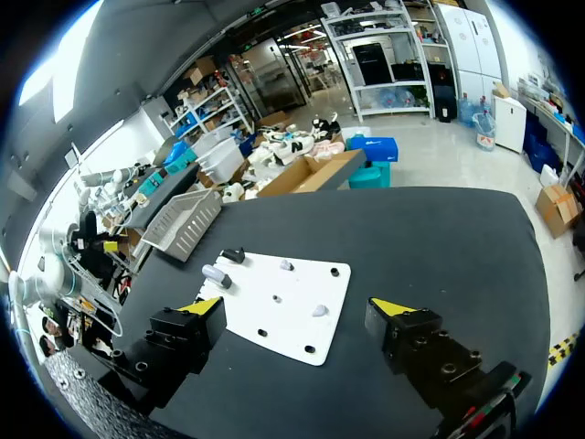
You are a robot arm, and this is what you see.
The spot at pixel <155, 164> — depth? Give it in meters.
3.369m.
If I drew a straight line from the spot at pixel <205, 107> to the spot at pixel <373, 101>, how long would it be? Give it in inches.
127.4in.
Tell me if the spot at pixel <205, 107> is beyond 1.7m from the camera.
Yes.
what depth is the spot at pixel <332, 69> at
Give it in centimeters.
401.7cm.
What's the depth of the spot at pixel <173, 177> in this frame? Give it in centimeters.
157.0cm.
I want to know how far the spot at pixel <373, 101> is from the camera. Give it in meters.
2.311m.
